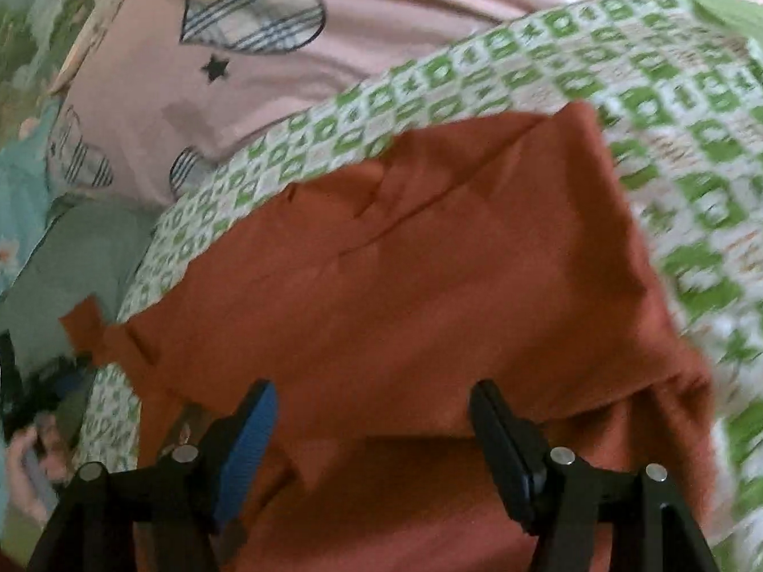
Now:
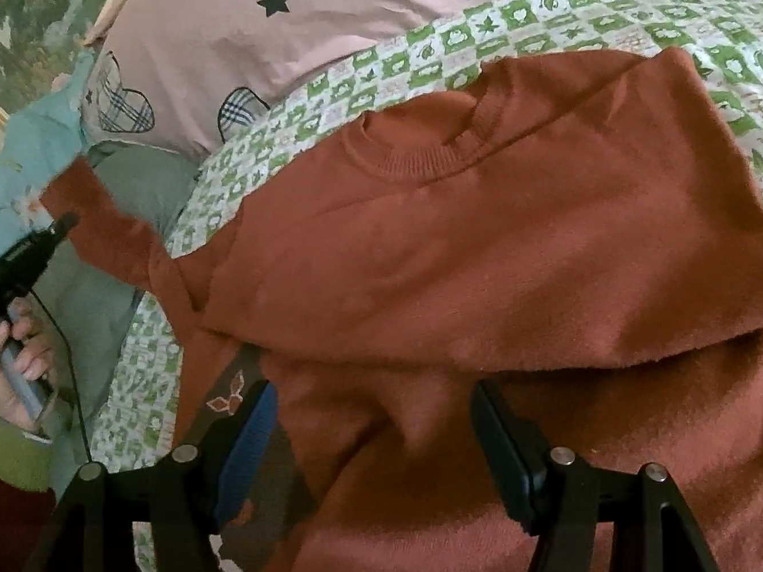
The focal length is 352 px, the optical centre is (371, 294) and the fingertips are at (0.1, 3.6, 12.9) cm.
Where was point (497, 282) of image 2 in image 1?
[391, 354]
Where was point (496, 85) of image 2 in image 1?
[401, 158]
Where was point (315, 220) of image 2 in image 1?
[247, 288]
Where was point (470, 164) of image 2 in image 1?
[374, 238]
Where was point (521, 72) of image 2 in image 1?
[424, 143]
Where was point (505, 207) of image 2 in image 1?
[402, 281]
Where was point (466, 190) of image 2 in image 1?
[370, 263]
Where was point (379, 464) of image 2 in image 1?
[290, 512]
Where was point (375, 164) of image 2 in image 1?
[296, 236]
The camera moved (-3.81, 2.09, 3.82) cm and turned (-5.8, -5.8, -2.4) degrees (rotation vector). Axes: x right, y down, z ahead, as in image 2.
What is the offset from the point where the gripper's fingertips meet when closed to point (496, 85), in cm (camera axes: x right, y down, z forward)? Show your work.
In image 1: (401, 158)
Lens distortion: too large to triangulate
Depth ~ 22.8 cm
Right of the camera ~ 9.8 cm
Down from the camera ~ -16.4 cm
Offset = (right, down, depth) - fingertips = (9.8, -16.4, 22.8) - (0.1, 3.6, 12.9) = (9.7, -20.0, 9.9) cm
Between the fingers? no
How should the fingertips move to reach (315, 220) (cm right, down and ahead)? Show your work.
In image 1: (247, 288)
Lens distortion: too large to triangulate
Depth ~ 29.8 cm
Right of the camera ~ -4.9 cm
Down from the camera ~ -6.5 cm
Offset = (right, down, depth) - fingertips = (-4.9, -6.5, 29.8) - (0.1, 3.6, 12.9) = (-5.0, -10.1, 16.9) cm
Between the fingers? no
